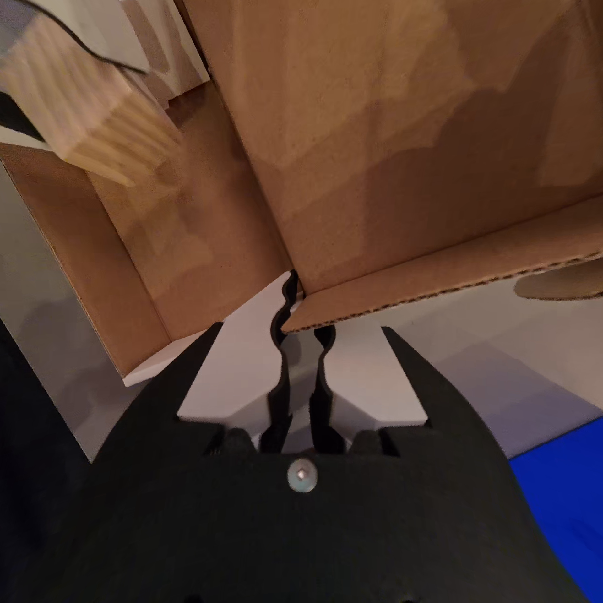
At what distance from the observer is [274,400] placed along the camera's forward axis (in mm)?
70

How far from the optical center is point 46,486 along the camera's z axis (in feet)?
0.635

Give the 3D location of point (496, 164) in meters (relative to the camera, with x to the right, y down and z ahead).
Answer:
(0.056, -0.039, 0.073)

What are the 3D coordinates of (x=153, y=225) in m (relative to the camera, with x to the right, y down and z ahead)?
(-0.102, -0.053, 0.175)

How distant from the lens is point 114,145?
10.6 cm

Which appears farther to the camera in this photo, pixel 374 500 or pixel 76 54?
pixel 76 54

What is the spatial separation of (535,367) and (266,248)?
0.211 meters

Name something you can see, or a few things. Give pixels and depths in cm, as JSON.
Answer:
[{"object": "cube", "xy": [98, 130], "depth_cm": 9.7}]

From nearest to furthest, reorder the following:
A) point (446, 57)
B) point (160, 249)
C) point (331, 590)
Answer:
point (331, 590) < point (446, 57) < point (160, 249)

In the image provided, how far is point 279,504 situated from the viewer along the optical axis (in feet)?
0.150

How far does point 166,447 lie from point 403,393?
0.061 meters

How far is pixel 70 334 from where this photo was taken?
0.182 meters

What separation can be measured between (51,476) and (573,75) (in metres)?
0.345

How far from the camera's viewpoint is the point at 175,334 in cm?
18.1

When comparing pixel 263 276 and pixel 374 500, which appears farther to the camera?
pixel 263 276

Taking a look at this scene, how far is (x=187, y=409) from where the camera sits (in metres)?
0.066

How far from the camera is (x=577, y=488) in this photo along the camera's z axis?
0.492 ft

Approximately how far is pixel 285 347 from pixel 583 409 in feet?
0.724
